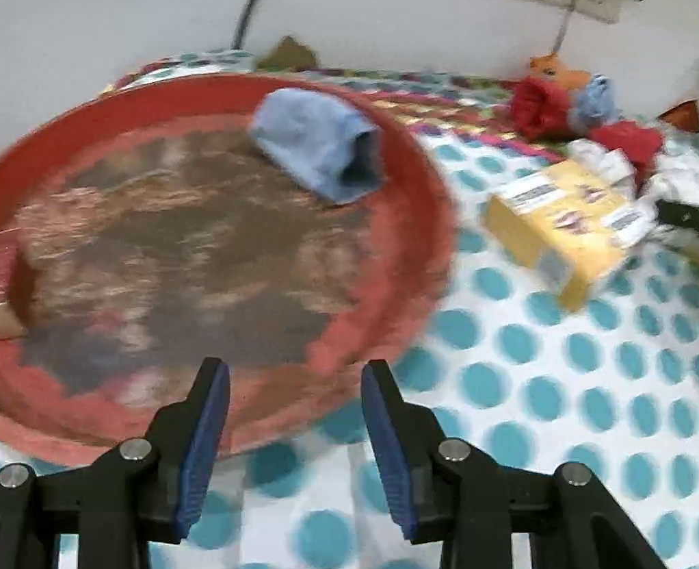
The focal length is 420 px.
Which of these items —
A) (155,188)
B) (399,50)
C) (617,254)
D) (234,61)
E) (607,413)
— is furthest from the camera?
(399,50)

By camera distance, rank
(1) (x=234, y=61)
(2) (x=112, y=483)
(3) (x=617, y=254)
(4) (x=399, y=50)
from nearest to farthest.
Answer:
(2) (x=112, y=483), (3) (x=617, y=254), (1) (x=234, y=61), (4) (x=399, y=50)

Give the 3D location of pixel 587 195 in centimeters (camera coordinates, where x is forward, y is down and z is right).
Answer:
(24.6, -5.6, 16.3)

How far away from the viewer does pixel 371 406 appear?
4.35 inches

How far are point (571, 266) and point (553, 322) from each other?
3.2 cm

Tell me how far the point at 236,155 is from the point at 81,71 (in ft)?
1.079

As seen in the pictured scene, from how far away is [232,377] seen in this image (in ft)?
0.582

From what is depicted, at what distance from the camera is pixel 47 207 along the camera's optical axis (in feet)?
0.799

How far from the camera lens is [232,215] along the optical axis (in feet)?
0.822

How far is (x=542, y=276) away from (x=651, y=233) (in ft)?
0.331

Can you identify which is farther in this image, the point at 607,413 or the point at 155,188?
the point at 155,188

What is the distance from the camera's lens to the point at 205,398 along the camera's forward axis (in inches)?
3.71

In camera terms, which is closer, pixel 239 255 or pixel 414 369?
pixel 414 369

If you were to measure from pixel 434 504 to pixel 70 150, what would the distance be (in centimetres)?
35.9

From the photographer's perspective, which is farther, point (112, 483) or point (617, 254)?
point (617, 254)

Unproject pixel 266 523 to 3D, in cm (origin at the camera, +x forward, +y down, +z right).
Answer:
(13.8, 9.1, -2.8)

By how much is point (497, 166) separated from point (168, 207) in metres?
0.249

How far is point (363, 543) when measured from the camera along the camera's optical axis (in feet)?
0.448

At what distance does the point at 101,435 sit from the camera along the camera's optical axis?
5.86 inches

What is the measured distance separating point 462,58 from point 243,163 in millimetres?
305

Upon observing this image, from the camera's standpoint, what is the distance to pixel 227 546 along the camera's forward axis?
13.0 centimetres

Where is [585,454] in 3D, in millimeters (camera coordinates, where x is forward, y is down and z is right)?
(162, 80, 112)

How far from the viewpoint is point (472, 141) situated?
336 mm
